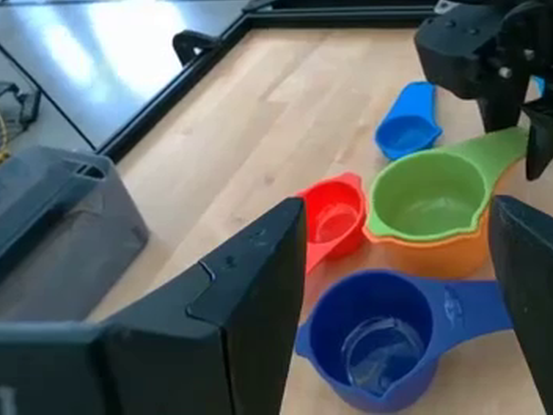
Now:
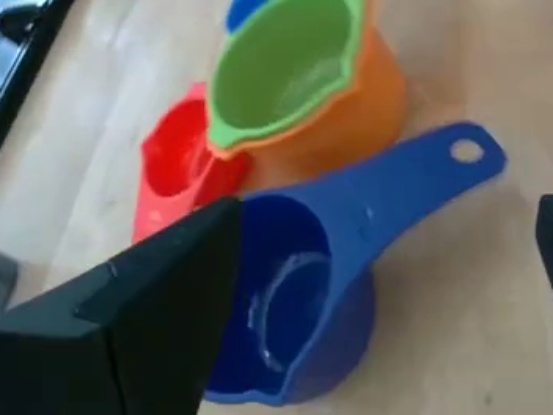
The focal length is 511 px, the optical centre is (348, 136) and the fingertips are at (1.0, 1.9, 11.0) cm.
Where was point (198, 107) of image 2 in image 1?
[343, 190]
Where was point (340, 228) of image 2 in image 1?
[442, 317]
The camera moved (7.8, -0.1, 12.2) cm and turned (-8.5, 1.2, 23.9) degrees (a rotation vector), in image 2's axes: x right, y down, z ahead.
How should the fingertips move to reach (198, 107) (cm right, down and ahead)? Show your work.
Same point in image 1: (343, 190)
Lens distortion: small
Without the rotation = (343, 190) rotated by (8.5, -1.2, -23.9) degrees = (339, 116)
Disparity in x = 339 - 198 = 141 px
Pixels from centre = 339 - 348 = -9 px
Depth = (focal length * move right - pixels from centre * move ahead) / disparity = (511 * 7.8 - (-9) * 12.2) / 141 = (3985.8 - (-109.8)) / 141 = 4095.6 / 141 = 29.0 cm
Right of the camera = (x - centre x) * depth / focal length = (198 - 348) * 29.0 / 511 = -8.5 cm
Down from the camera = (y - centre y) * depth / focal length = (107 - 136) * 29.0 / 511 = -1.6 cm
Offset = (right, down, depth) - fingertips = (-8.5, -1.6, 29.0) - (1.0, 1.9, 11.0) = (-9.5, -3.5, 18.0) cm
If I closed now, would that point be between the fingertips? no
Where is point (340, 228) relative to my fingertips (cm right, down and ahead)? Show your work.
Same point in image 1: (442, 317)
Lens distortion: small
Without the rotation = (442, 317) rotated by (8.5, -1.2, -23.9) degrees = (476, 188)
Disparity in x = 476 - 340 = 136 px
Pixels from centre = 476 - 348 = 128 px
Depth = (focal length * move right - pixels from centre * move ahead) / disparity = (511 * 7.8 - 128 * 12.2) / 136 = (3985.8 - 1561.6) / 136 = 2424.2 / 136 = 17.8 cm
Right of the camera = (x - centre x) * depth / focal length = (340 - 348) * 17.8 / 511 = -0.3 cm
Down from the camera = (y - centre y) * depth / focal length = (228 - 136) * 17.8 / 511 = 3.2 cm
Offset = (right, down, depth) - fingertips = (-0.3, 3.2, 17.8) - (1.0, 1.9, 11.0) = (-1.3, 1.3, 6.8) cm
If I closed now, would that point be between the fingertips? no
